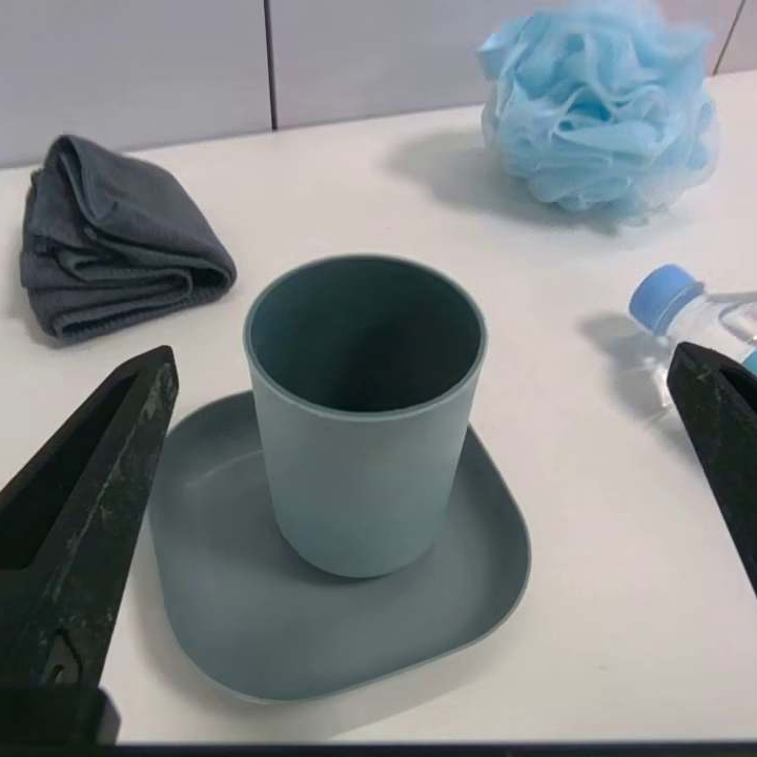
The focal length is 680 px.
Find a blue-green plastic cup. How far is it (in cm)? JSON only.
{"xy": [366, 473], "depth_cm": 19.6}
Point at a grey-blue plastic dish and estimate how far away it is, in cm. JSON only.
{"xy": [345, 662], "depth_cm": 23.5}
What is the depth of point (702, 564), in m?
0.267
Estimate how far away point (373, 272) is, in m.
0.227
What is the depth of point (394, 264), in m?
0.223
